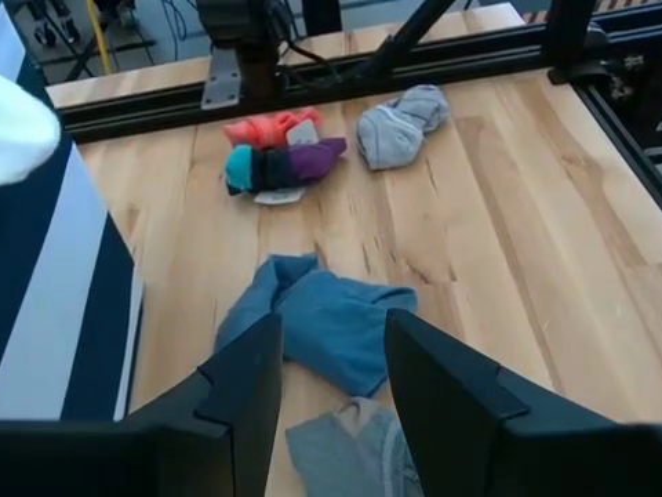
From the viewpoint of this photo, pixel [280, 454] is 0.327m away.
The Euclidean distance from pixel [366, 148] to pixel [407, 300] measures 0.209m.
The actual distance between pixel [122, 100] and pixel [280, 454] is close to 0.574m.
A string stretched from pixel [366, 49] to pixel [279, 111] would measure 0.188m.
